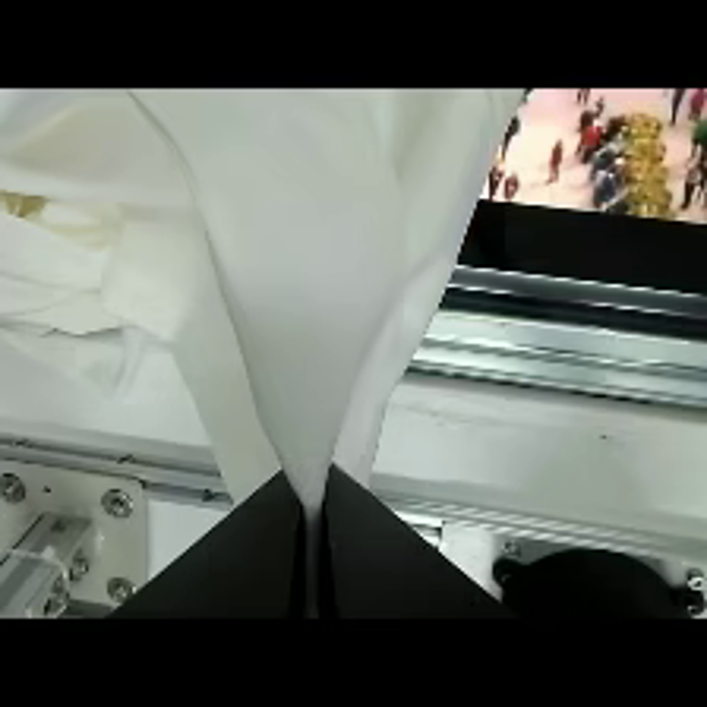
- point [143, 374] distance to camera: 436 millimeters.
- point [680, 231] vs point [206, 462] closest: Point [680, 231].
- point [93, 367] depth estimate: 441 millimeters.
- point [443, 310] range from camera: 393 millimeters.
